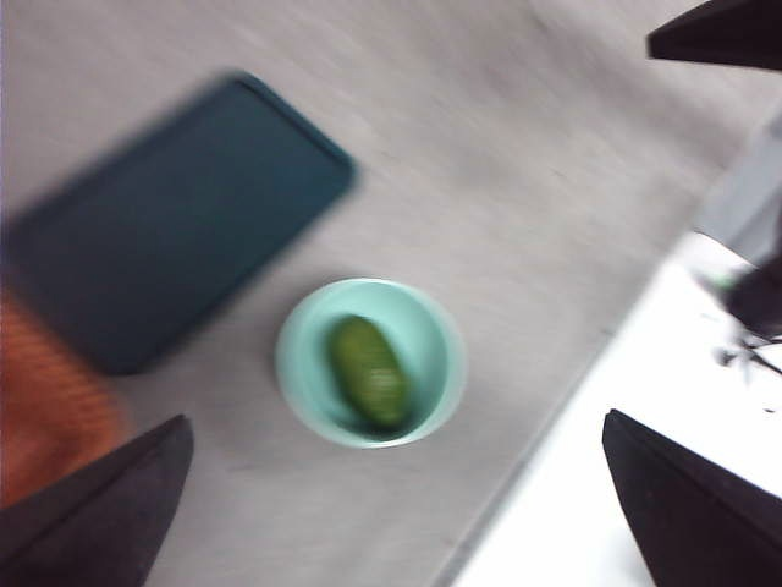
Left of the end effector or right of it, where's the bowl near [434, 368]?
right
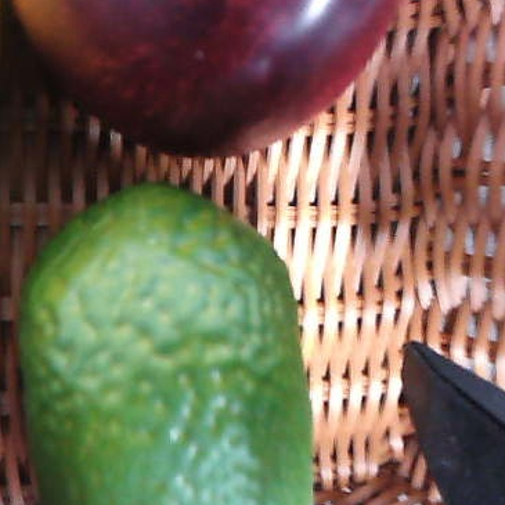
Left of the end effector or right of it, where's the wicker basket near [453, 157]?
right
